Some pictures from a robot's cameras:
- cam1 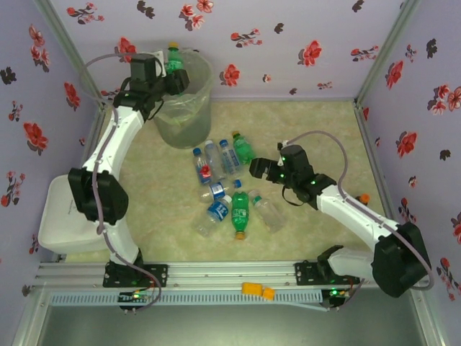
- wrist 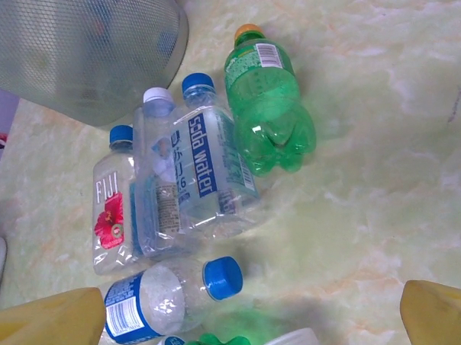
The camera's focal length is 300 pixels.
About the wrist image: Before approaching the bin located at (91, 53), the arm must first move 15.6 centimeters to the left and 6.7 centimeters up.
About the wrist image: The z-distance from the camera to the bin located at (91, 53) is 29.3 centimeters.
